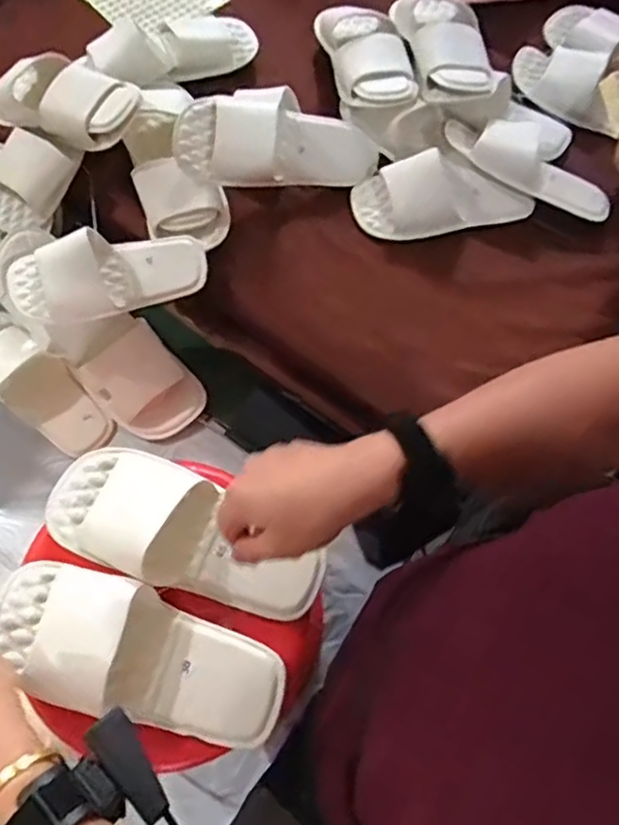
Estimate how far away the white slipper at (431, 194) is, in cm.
80.4
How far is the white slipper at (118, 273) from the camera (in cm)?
75.9
